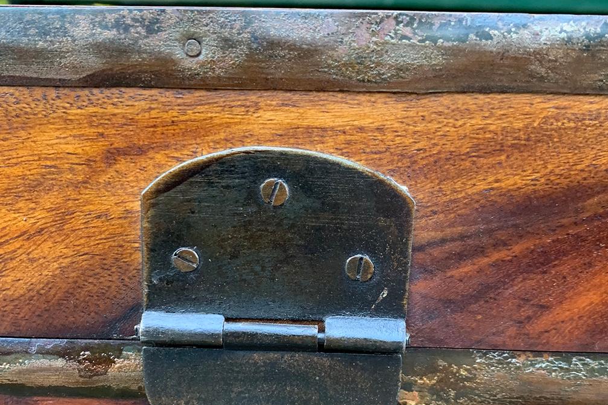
What length does the hinge barrel at <275, 333> have in cm? No need to be exact.
Answer:
~6 cm
distance from camera to the hinge barrel at <275, 333> in cm? No need to be exact.
Answer:
~21 cm
the depth at the hasp latch plate at <272, 388> in cm? No need to be exact.
Answer:
~21 cm
